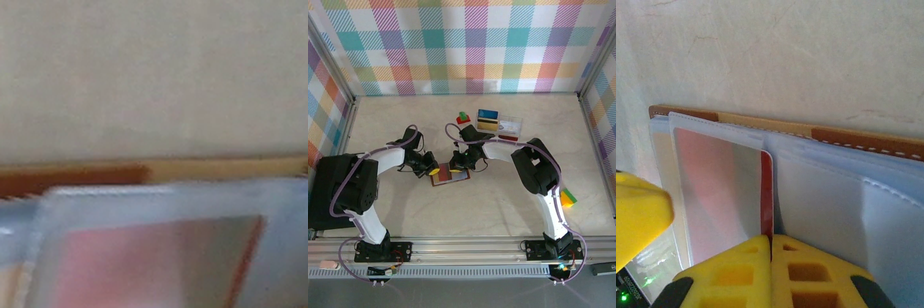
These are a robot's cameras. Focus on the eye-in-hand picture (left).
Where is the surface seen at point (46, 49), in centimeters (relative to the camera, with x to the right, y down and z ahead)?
(-1.4, -1.3, 8.2)

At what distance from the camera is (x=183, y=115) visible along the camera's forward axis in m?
0.105

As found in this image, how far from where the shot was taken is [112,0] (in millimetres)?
86

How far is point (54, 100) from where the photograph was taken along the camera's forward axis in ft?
0.280

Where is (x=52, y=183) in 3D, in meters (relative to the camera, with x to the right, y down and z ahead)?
(-0.015, 0.004, 0.089)

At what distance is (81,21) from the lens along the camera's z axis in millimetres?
84

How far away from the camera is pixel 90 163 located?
0.094 metres

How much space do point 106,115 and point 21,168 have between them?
0.016 metres

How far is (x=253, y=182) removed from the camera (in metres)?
0.121

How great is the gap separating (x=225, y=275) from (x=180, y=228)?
0.020 m

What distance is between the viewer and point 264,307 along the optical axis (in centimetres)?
13.9

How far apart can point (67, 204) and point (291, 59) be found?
0.052 meters

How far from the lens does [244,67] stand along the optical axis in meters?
0.111

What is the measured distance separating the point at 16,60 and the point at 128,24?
0.018 m

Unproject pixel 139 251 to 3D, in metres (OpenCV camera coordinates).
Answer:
(-0.002, 0.016, 0.105)

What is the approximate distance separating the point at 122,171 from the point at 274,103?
0.036 metres

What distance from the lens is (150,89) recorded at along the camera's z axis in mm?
98
